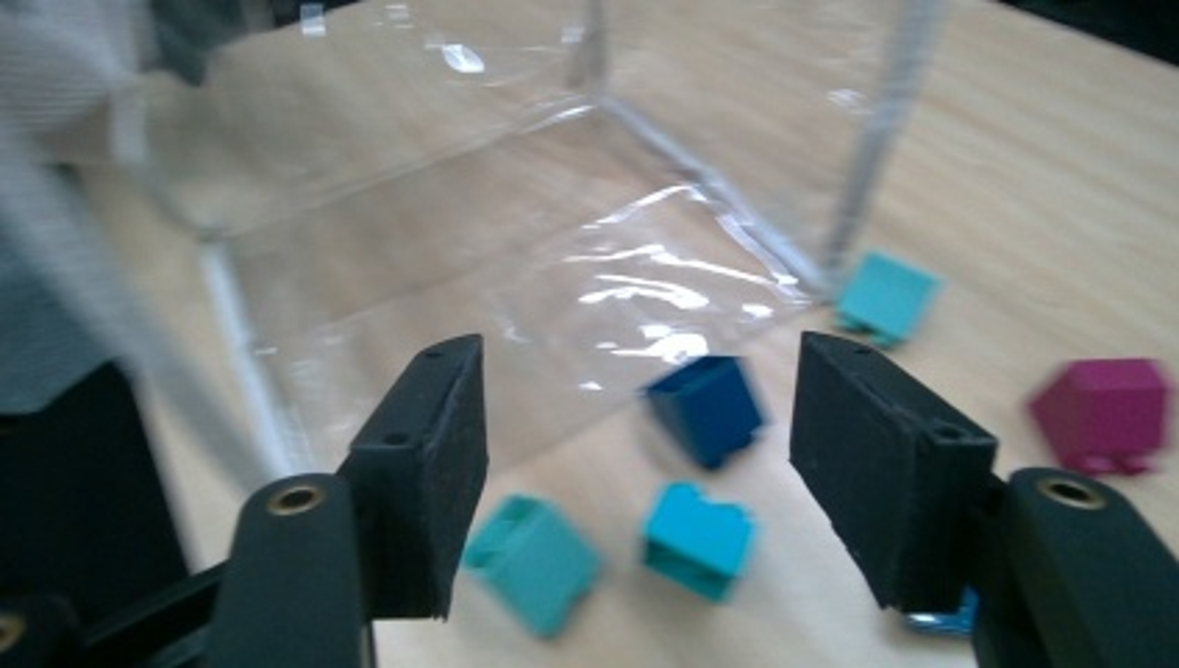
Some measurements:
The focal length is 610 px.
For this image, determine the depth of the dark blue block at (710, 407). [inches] 8.6in
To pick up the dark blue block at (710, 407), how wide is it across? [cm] 3.4cm
